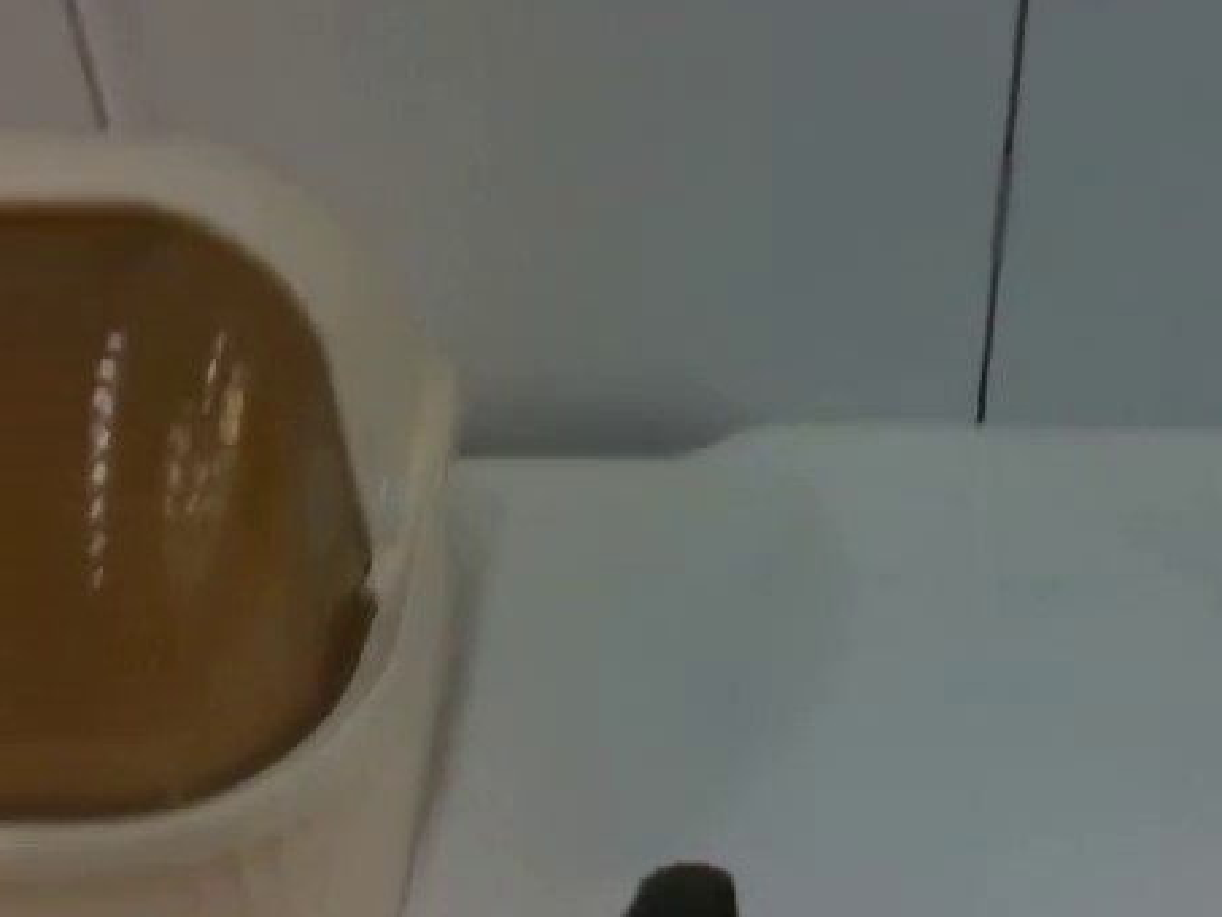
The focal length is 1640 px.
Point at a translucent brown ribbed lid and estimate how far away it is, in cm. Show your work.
Position in the image: (157, 527)
Endpoints: (160, 217), (160, 807)
Span in pixels = 807 - 217 = 590 px
True span ~ 18.1 cm
Depth = focal length * true span / span in pixels = 1640 * 18.1 / 590 = 50.3 cm
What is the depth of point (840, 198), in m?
0.76
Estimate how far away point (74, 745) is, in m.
0.47
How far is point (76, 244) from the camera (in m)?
0.50
